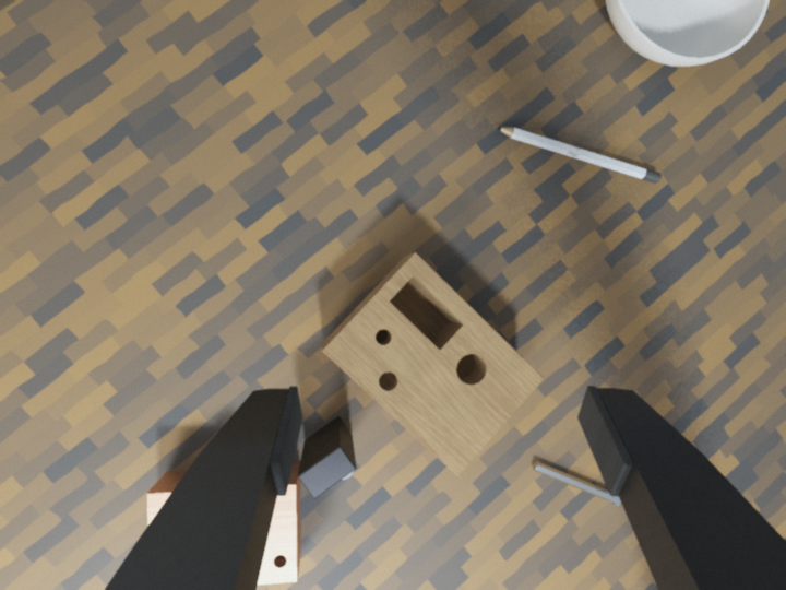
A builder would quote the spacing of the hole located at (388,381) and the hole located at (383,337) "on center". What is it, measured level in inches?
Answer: about 1 inch
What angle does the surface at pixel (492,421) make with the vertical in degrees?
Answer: about 90 degrees
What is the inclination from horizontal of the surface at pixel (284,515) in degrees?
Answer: about 0 degrees
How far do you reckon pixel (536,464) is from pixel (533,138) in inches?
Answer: about 10 inches
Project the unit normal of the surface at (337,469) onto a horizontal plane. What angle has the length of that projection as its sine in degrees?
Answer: about 0 degrees
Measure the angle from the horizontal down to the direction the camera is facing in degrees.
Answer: about 83 degrees
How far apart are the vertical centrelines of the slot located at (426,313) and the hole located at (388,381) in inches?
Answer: about 2 inches
